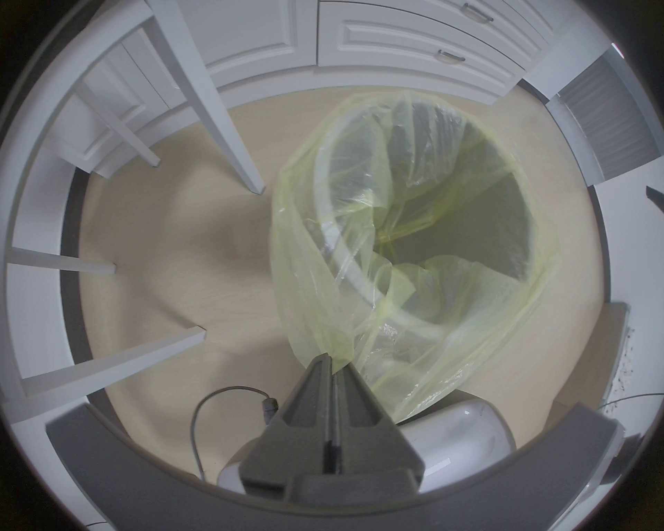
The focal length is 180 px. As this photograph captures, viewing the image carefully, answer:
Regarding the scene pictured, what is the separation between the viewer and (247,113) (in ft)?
1.212

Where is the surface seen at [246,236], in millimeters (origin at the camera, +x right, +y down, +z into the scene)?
(-173, -59, 341)

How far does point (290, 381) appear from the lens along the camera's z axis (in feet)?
1.063

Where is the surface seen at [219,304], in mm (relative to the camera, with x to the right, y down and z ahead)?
(-229, 79, 325)

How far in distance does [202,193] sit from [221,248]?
0.150m

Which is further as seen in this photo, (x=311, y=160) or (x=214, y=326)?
(x=214, y=326)

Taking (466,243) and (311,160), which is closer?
(311,160)

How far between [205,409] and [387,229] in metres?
0.556

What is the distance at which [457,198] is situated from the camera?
0.574 ft

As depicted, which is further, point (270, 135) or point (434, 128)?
point (270, 135)

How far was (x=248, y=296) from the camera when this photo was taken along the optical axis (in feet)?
1.087

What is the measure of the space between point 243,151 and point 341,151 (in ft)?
0.665

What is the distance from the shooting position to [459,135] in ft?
0.420

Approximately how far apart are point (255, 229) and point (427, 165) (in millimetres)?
317

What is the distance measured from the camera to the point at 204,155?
0.352 meters

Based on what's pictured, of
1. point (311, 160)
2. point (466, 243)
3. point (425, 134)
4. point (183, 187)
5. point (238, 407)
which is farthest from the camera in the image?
point (183, 187)

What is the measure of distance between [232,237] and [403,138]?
0.343 m

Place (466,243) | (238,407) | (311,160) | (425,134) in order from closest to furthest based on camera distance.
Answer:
(311,160) → (425,134) → (466,243) → (238,407)

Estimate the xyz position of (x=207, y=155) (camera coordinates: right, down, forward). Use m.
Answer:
(-0.316, -0.283, 0.353)

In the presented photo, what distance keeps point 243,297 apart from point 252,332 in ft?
0.238

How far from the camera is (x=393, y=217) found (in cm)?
24.0

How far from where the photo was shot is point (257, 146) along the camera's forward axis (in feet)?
1.191

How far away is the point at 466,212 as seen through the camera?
0.171 m
